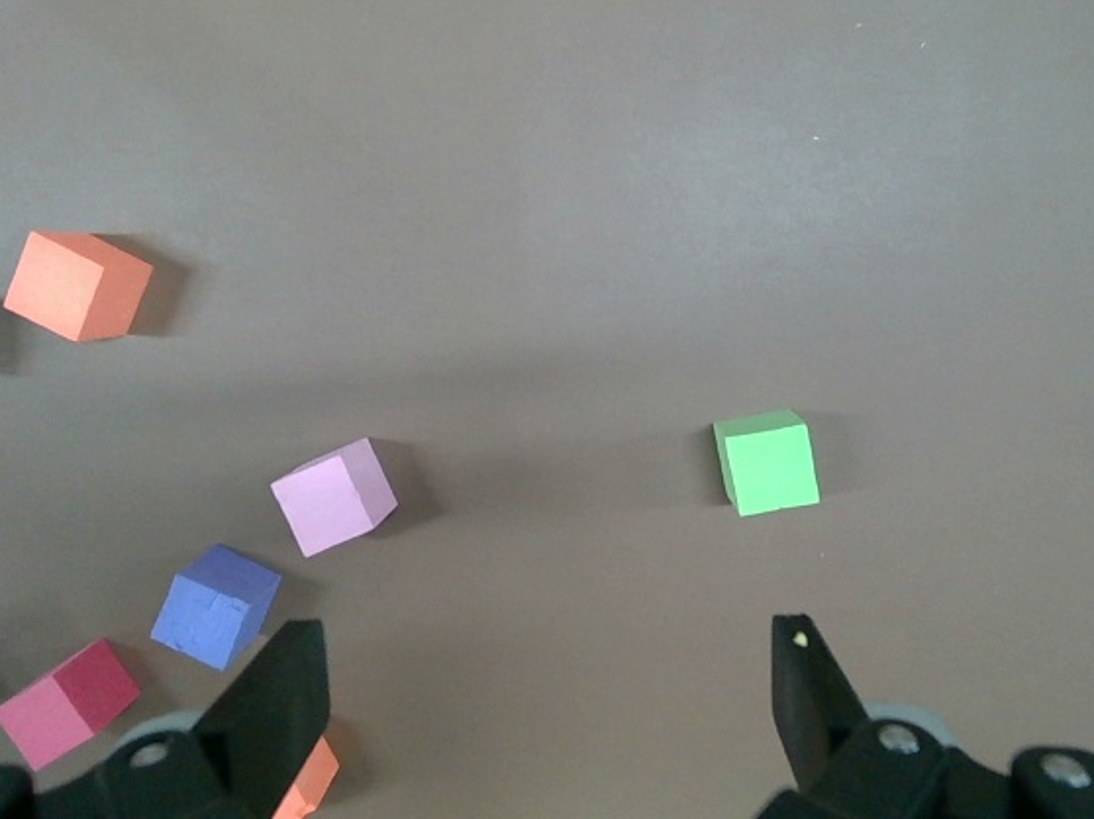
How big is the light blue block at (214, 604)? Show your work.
Real span ≈ 7.4 cm
Edge pixels: (171, 585), (260, 626)
Span in pixels = √((260 − 171)² + (626 − 585)²) = 98 px
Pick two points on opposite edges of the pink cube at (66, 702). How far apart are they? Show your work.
Real span ≈ 5.9 cm
Edge pixels: (48, 675), (91, 738)
Span in pixels = √((91 − 48)² + (738 − 675)²) = 76 px
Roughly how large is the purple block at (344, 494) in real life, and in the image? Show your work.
Real span ≈ 7.4 cm
Edge pixels: (289, 519), (384, 476)
Span in pixels = √((384 − 289)² + (519 − 476)²) = 104 px
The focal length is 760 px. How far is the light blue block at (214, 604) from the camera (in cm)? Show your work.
Depth = focal length × real span ÷ span in pixels = 760 × 7.4 ÷ 98 = 57.4 cm
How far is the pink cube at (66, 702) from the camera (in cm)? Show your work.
Depth = focal length × real span ÷ span in pixels = 760 × 5.9 ÷ 76 = 59.0 cm
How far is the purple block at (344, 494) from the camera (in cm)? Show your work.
Depth = focal length × real span ÷ span in pixels = 760 × 7.4 ÷ 104 = 54.1 cm
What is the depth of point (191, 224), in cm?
59.8
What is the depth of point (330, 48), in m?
0.576
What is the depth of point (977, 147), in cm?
56.3
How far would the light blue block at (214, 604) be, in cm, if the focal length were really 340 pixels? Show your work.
Depth = focal length × real span ÷ span in pixels = 340 × 7.4 ÷ 98 = 25.7 cm
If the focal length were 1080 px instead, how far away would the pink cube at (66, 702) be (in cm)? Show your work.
Depth = focal length × real span ÷ span in pixels = 1080 × 5.9 ÷ 76 = 83.8 cm
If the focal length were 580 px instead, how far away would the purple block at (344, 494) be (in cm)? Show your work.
Depth = focal length × real span ÷ span in pixels = 580 × 7.4 ÷ 104 = 41.3 cm
